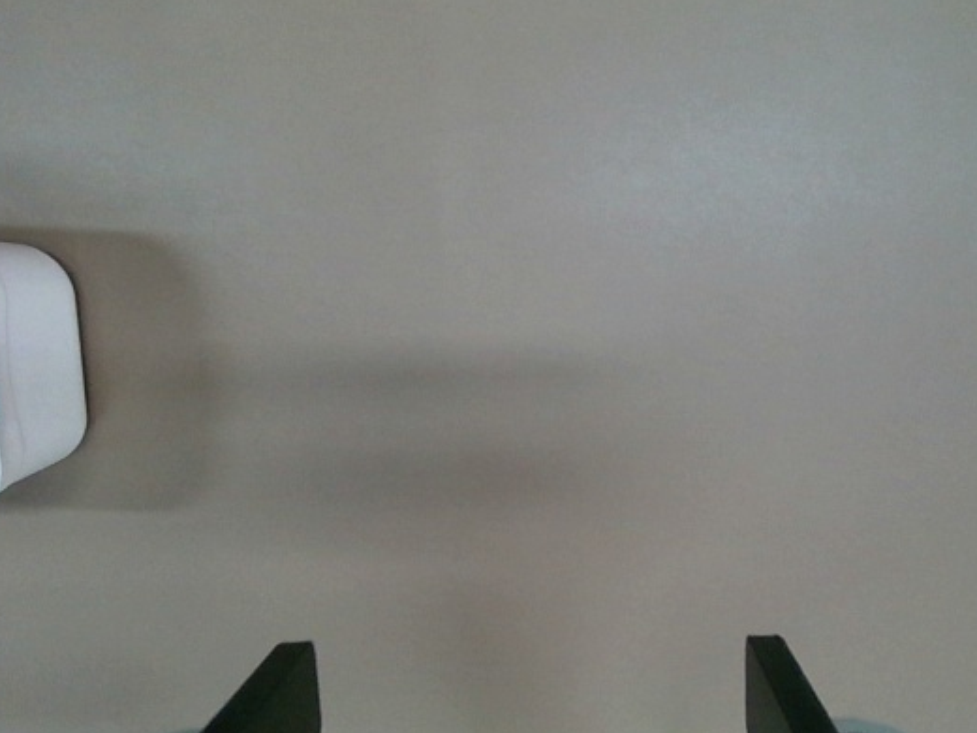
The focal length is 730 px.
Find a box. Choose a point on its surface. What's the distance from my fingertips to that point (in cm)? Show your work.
Where the fingertips would meet: at (533, 651), depth ≈ 16.4 cm
Box: at (31, 374), depth ≈ 56.5 cm
Forward = object depth - fingertip depth = 56.5 - 16.4 = 40.1 cm
Right of the fingertips ≈ -42.1 cm
Down from the fingertips ≈ -6.9 cm
Straight-line distance = √(forward² + right² + down²) = √(40.1² + (-42.1)² + (-6.9)²) = 58.5 cm
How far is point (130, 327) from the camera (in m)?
0.649
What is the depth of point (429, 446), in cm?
65.8
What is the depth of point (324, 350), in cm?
64.5
